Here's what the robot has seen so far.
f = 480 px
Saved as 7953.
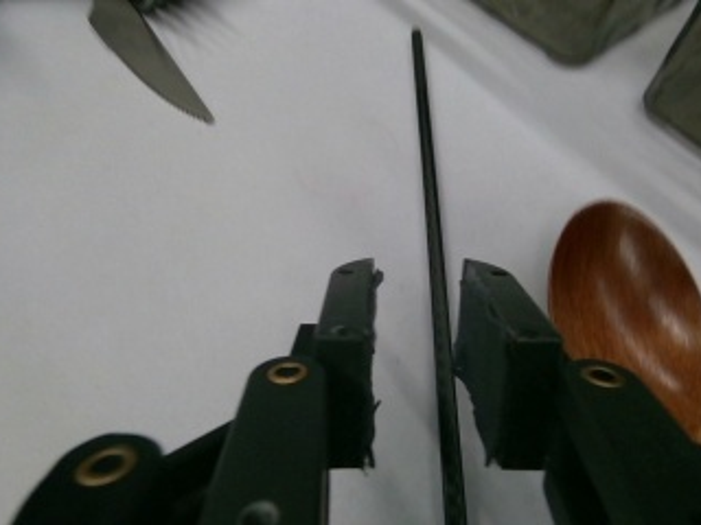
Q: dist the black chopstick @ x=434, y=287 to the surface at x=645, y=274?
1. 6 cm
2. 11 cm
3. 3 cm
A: 1
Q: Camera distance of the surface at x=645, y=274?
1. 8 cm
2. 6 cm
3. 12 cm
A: 3
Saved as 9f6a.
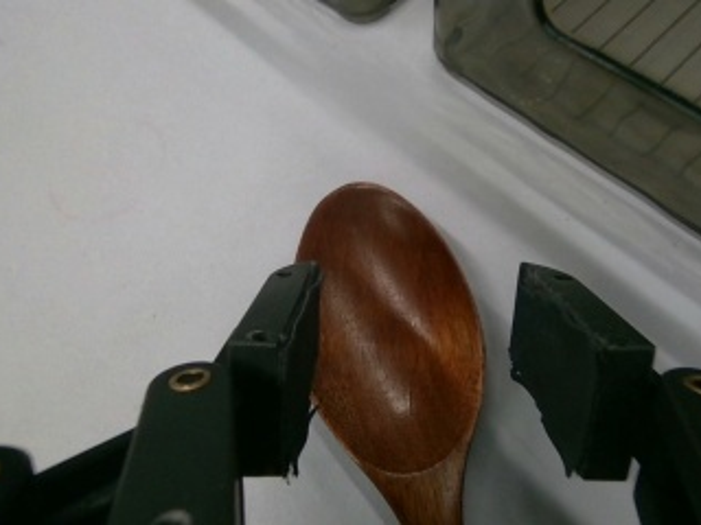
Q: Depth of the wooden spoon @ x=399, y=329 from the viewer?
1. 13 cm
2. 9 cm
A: 2
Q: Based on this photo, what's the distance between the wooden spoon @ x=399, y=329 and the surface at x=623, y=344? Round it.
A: 4 cm.
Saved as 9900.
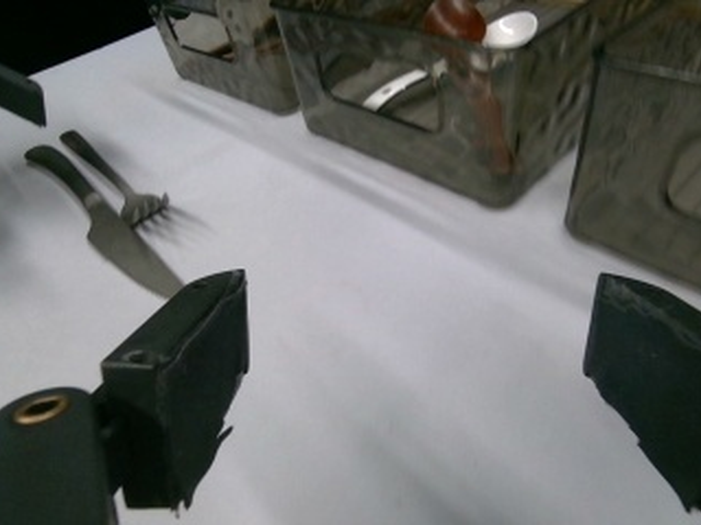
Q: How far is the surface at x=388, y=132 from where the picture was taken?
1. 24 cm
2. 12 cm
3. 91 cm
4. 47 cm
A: 1
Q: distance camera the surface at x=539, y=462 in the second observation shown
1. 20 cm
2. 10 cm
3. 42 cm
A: 2
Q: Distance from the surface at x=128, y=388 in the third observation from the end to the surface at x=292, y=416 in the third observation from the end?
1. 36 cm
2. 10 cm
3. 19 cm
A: 2
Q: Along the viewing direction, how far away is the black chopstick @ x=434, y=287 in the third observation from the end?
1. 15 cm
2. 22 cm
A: 1
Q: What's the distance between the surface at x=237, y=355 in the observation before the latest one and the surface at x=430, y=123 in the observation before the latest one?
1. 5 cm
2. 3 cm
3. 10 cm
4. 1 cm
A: 3
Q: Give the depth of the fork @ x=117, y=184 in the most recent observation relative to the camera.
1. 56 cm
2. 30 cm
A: 2
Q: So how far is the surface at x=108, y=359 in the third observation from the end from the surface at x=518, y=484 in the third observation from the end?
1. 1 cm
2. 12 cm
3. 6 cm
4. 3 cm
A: 2
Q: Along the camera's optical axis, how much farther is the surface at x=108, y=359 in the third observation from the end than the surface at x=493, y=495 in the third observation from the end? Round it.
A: 3 cm.
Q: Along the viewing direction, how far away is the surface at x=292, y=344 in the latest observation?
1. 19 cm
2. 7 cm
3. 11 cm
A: 1
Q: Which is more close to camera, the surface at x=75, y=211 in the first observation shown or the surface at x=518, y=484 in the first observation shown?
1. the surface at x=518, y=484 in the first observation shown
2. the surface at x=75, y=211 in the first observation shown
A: 1
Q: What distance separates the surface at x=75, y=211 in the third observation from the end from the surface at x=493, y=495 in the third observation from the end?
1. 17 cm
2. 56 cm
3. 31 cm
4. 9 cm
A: 1
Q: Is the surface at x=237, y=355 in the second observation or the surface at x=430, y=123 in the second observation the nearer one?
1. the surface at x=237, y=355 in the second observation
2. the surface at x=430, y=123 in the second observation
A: 1
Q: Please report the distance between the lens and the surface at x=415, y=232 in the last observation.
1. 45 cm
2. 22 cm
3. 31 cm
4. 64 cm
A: 2
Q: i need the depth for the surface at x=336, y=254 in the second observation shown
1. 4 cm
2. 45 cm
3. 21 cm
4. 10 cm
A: 4
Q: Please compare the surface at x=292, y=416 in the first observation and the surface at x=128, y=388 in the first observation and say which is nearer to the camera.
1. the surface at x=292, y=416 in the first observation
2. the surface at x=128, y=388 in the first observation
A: 1
